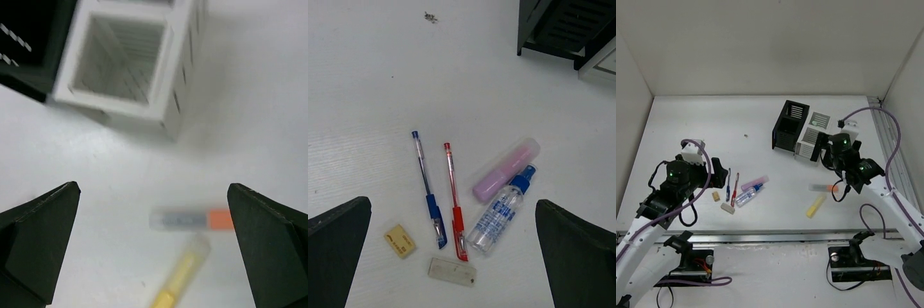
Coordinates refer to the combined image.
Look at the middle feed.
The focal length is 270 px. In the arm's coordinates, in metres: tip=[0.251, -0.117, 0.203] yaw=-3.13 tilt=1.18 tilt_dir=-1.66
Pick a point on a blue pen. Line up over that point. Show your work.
Blue pen: at (426, 187)
Where the gripper would land: (420, 229)
Offset right in the image ≈ 0.006 m
Offset up in the image ≈ 0.050 m
Image right, in the arm's axes = (cos(yaw), sin(yaw)) = (cos(-3.13), sin(-3.13)) = (-1.000, -0.012)
Image up, in the arm's axes = (-sin(yaw), cos(yaw)) = (0.012, -1.000)
Move = offset right × image right + offset up × image up = 0.006 × (-1.000, -0.012) + 0.050 × (0.012, -1.000) = (-0.005, -0.050) m
Goal = tip + move = (0.251, -0.117) + (-0.005, -0.050) = (0.246, -0.167) m
Length of the move = √((-0.005)² + (-0.050)²) = 0.050 m
Lined up before moving (within 0.02 m)? 0.050 ≥ 0.02, so no
